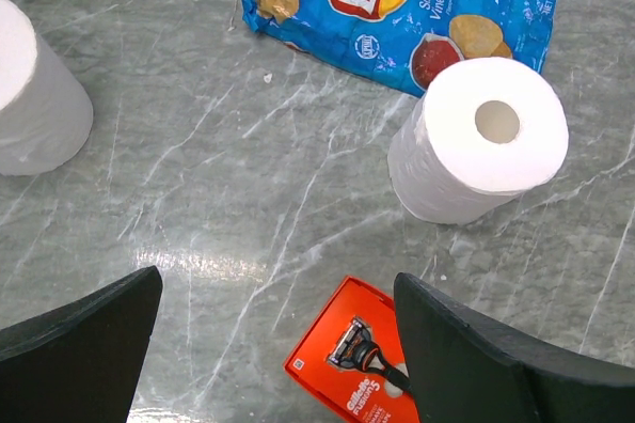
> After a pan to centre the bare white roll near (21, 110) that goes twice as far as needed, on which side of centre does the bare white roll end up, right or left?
Right.
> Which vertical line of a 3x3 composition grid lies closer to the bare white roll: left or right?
Left.
